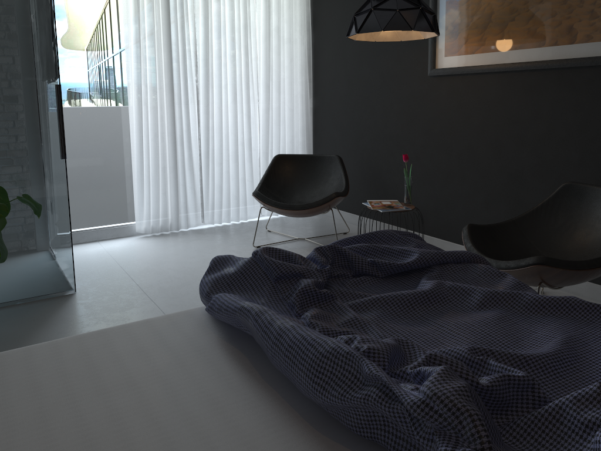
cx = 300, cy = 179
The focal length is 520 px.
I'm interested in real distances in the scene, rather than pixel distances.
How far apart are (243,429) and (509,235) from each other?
225cm

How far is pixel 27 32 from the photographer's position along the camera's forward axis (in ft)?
9.52

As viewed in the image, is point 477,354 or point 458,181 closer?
point 477,354

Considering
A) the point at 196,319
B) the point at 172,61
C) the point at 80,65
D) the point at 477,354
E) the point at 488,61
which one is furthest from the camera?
the point at 172,61

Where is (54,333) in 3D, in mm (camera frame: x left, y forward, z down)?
(1253, 2645, 786)

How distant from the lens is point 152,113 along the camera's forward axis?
446cm

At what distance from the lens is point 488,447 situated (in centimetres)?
77

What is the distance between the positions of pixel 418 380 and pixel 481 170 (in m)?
2.81

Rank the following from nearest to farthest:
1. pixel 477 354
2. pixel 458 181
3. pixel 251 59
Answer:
pixel 477 354, pixel 458 181, pixel 251 59

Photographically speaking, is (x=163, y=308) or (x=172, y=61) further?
(x=172, y=61)

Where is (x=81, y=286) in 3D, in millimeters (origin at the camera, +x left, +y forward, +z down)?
(1403, 3319, 685)

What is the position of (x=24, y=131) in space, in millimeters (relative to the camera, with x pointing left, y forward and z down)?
(1570, 2953, -270)

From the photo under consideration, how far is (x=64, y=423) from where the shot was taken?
3.89 ft

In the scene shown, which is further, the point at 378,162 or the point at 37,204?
the point at 378,162

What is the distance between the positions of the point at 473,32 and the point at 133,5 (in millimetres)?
2693

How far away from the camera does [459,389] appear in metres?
0.86

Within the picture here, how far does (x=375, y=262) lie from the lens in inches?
70.9

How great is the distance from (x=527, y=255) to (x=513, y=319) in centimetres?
150

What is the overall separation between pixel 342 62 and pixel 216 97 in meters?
1.21

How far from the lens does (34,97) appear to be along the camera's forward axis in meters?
2.96

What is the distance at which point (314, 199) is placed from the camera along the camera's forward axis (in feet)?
14.5

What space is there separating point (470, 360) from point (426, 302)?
1.16 ft

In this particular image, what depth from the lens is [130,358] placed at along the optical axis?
1481 mm
